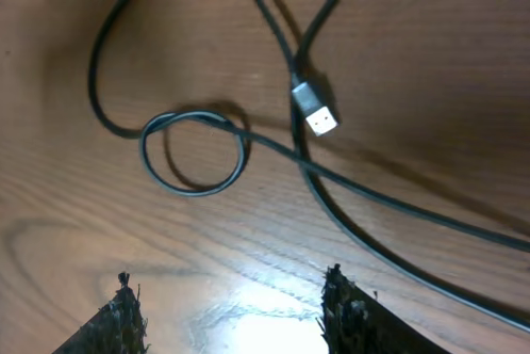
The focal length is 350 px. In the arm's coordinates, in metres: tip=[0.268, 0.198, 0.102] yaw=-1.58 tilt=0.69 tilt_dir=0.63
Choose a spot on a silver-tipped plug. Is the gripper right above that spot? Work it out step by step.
Silver-tipped plug: pixel (316, 110)
Where the gripper would land: (309, 271)
Offset right in the image ≈ 0.009 m
Offset up in the image ≈ 0.087 m
Image right, in the arm's axes = (cos(yaw), sin(yaw)) = (cos(-1.58), sin(-1.58)) = (-0.009, -1.000)
Image up, in the arm's axes = (-sin(yaw), cos(yaw)) = (1.000, -0.009)
Move = offset right * image right + offset up * image up = 0.009 * (-0.009, -1.000) + 0.087 * (1.000, -0.009) = (0.087, -0.010) m
Goal = tip + move = (0.268, 0.198) + (0.087, -0.010) = (0.355, 0.188) m
Distance to move = sqrt(0.087^2 + (-0.010)^2) = 0.088 m
Lined up (within 0.02 m)? 0.088 >= 0.02, so no
